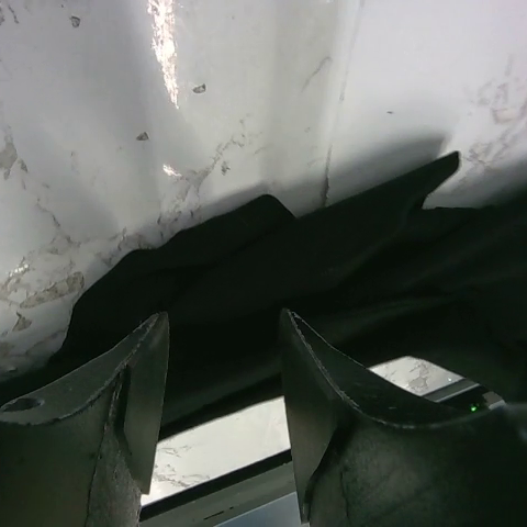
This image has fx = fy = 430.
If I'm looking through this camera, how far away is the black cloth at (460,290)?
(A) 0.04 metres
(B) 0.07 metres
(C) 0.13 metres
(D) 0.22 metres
D
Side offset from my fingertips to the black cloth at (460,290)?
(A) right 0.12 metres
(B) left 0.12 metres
A
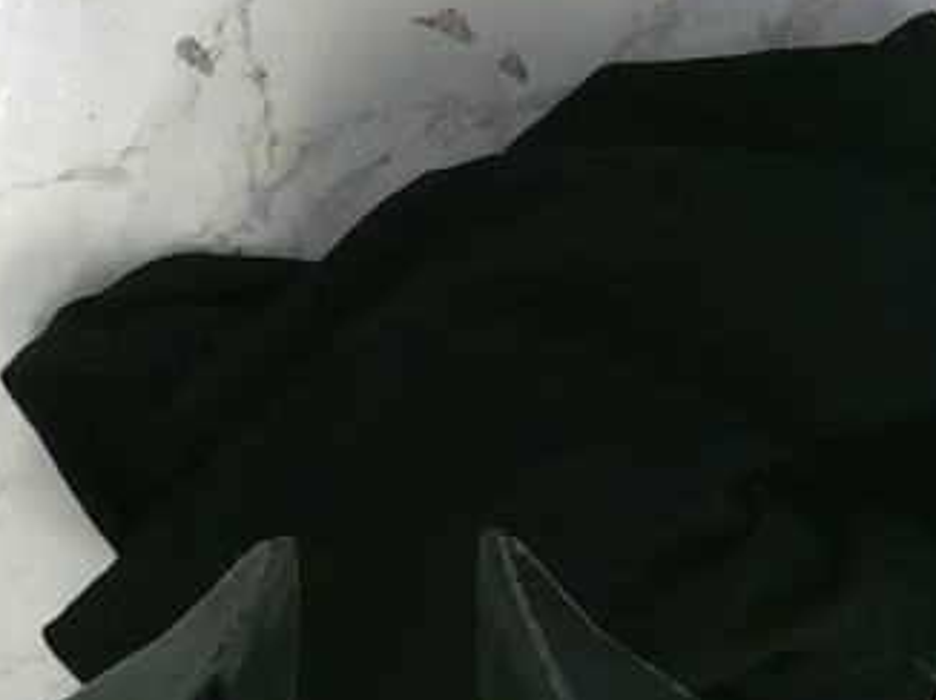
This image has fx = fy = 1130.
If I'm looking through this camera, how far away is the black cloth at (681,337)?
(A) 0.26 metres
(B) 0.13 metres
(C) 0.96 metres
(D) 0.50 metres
A
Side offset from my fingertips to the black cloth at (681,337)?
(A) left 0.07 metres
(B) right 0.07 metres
B
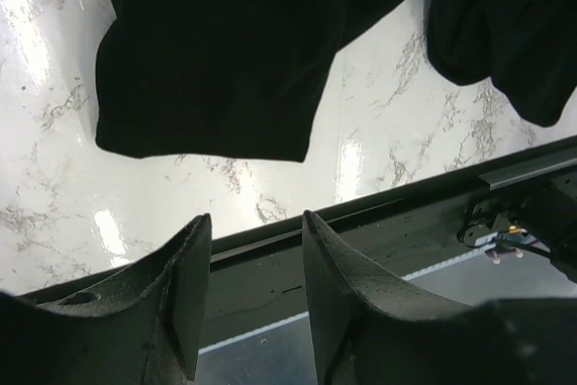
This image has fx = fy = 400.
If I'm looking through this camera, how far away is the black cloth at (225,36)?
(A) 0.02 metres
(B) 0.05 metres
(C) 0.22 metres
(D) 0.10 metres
C
